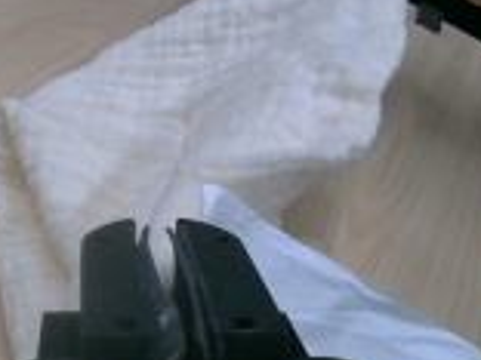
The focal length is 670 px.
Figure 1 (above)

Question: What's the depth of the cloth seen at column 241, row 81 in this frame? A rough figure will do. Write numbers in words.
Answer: Nine inches

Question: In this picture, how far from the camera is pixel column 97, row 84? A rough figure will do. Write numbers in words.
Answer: Nine inches

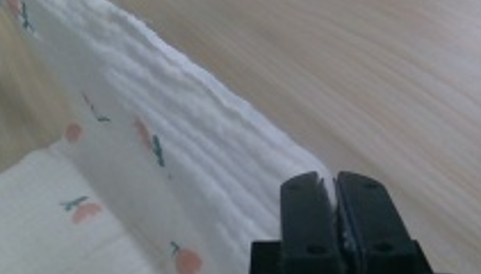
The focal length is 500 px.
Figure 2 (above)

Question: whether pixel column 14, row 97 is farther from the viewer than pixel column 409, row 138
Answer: Yep

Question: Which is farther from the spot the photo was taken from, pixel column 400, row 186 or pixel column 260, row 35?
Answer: Pixel column 260, row 35

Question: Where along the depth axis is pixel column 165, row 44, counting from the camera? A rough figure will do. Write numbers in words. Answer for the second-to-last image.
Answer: Ten inches

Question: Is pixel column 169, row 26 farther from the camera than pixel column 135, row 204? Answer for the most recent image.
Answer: Yep

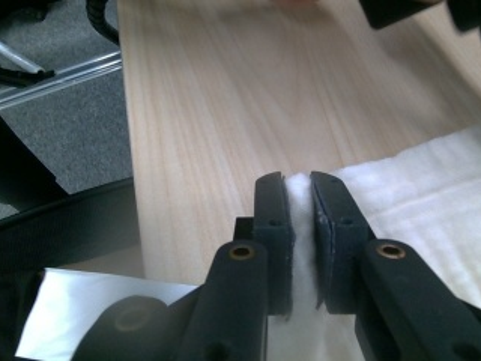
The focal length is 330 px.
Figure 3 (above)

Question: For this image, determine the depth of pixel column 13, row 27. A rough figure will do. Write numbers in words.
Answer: Fifty-four inches

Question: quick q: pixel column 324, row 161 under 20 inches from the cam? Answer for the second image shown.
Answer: Yep

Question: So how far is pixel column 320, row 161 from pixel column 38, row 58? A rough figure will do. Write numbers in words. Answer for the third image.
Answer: Fifty-seven inches

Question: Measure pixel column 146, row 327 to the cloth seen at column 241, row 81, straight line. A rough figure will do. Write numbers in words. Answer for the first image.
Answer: Six inches

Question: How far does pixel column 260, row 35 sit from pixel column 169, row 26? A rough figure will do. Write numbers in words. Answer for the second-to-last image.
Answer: Three inches

